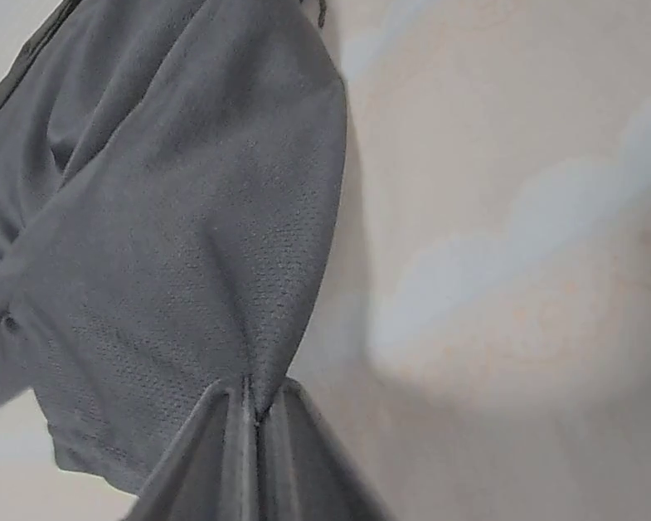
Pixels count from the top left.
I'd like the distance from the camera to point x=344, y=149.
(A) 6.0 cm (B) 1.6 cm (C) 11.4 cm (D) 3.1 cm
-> (C)
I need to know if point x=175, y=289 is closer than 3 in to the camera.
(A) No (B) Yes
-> (A)
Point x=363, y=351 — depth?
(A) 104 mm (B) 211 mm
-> (A)
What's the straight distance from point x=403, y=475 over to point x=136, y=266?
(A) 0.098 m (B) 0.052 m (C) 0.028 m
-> (A)
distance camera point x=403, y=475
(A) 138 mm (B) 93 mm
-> (B)
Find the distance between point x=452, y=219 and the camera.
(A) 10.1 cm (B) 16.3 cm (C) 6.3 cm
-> (A)
